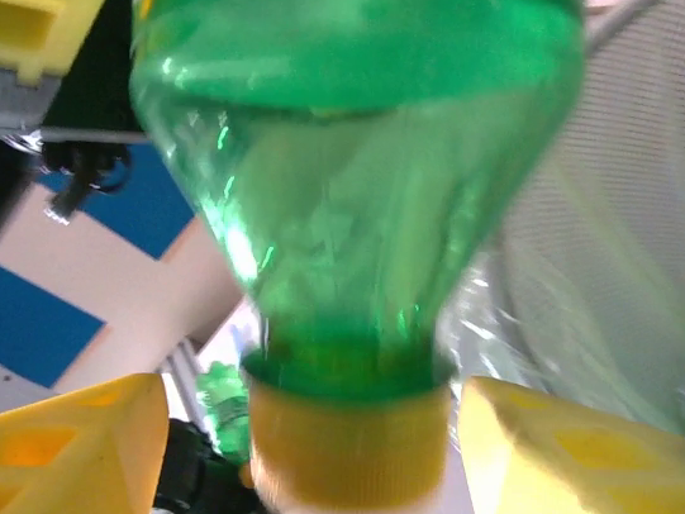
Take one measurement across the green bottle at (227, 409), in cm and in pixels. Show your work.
Real size ≈ 12.8 cm
Edges: (211, 365), (246, 461)
Size in pixels = √((246 - 211)² + (461 - 365)²) = 102 px
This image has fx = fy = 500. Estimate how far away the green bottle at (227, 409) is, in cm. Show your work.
Distance = focal length × real size / size in pixels = 500 × 12.8 / 102 = 62.7 cm
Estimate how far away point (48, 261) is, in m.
0.698
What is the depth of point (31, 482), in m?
0.057
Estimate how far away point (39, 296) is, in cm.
70.7
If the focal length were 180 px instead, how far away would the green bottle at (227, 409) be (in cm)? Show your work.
Distance = focal length × real size / size in pixels = 180 × 12.8 / 102 = 22.6 cm
